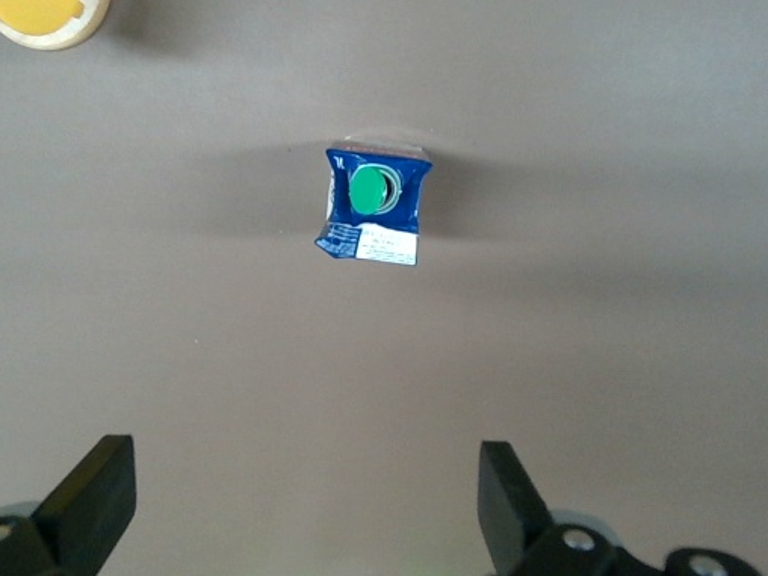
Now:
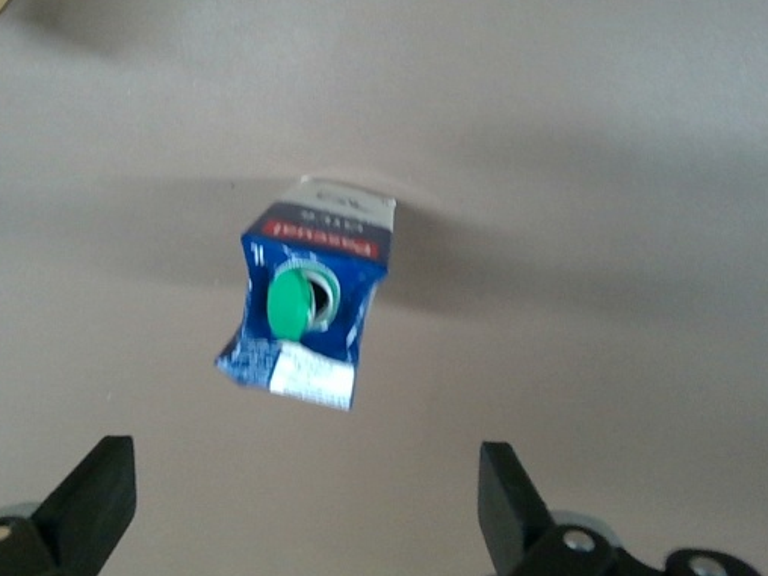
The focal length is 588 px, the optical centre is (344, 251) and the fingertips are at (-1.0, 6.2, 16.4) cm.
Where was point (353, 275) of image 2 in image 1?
[408, 170]
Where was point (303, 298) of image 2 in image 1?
[379, 181]
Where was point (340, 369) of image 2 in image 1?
[406, 237]
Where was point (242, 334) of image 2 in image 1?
[333, 220]
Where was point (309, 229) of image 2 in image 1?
[369, 150]
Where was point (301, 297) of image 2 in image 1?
[378, 180]
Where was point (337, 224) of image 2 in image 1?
[388, 147]
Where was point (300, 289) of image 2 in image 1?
[376, 175]
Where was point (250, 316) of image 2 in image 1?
[336, 207]
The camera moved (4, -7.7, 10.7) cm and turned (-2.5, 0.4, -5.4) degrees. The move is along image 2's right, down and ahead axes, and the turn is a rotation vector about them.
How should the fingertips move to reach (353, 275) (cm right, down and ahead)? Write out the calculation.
Match in image 1: (408, 170)
Lens distortion: small
Corrected for the turn = (408, 170) rotated by (2.5, -0.4, 5.4) degrees = (413, 150)
Shift in y = 150 - 275 = -125 px
Pixels from centre = 150 - 251 = -101 px
Depth = (focal length · move down - pixels from centre · move ahead) / shift = (588 · (-7.7) - (-101) · 10.7) / (-125) = (-4527.6 - (-1080.7)) / (-125) = -3446.9 / (-125) = 27.6 cm
Right of the camera = (x - centre x) · depth / focal length = (353 - 344) · 27.6 / 588 = 0.4 cm
Down from the camera = (y - centre y) · depth / focal length = (275 - 251) · 27.6 / 588 = 1.1 cm
From the fingertips = (right, down, depth) - fingertips = (0.4, 1.1, 27.6) - (-1.0, 6.2, 16.4) = (1.4, -5.1, 11.2) cm
Would closing now pinch that exact spot? no
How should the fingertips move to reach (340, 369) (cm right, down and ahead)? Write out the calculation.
Match in image 1: (406, 237)
Lens distortion: small
Corrected for the turn = (406, 237) rotated by (2.5, -0.4, 5.4) degrees = (404, 217)
Shift in y = 217 - 369 = -152 px
Pixels from centre = 217 - 251 = -34 px
Depth = (focal length · move down - pixels from centre · move ahead) / shift = (588 · (-7.7) - (-34) · 10.7) / (-152) = (-4527.6 - (-363.8)) / (-152) = -4163.8 / (-152) = 27.4 cm
Right of the camera = (x - centre x) · depth / focal length = (340 - 344) · 27.4 / 588 = -0.2 cm
Down from the camera = (y - centre y) · depth / focal length = (369 - 251) · 27.4 / 588 = 5.5 cm
From the fingertips = (right, down, depth) - fingertips = (-0.2, 5.5, 27.4) - (-1.0, 6.2, 16.4) = (0.8, -0.7, 11.0) cm
Would closing now pinch that exact spot? no
